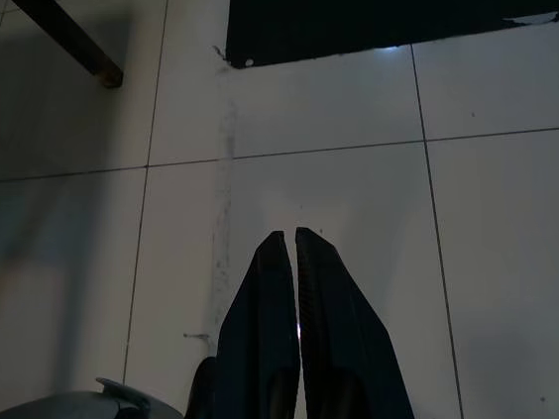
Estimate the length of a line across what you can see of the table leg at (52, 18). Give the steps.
True size ≈ 5.6 cm
Edges: (42, 29), (62, 8)
Apparent size = √((62 − 42)² + (29 − 8)²) = 29 px
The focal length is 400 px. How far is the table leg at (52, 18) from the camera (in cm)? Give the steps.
Distance = focal length × true size ÷ apparent size = 400 × 5.6 ÷ 29 = 77.2 cm
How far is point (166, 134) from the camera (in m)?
0.87
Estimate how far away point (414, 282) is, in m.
0.64
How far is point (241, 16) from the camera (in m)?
0.92
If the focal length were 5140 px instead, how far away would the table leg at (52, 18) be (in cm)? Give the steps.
Distance = focal length × true size ÷ apparent size = 5140 × 5.6 ÷ 29 = 992.6 cm
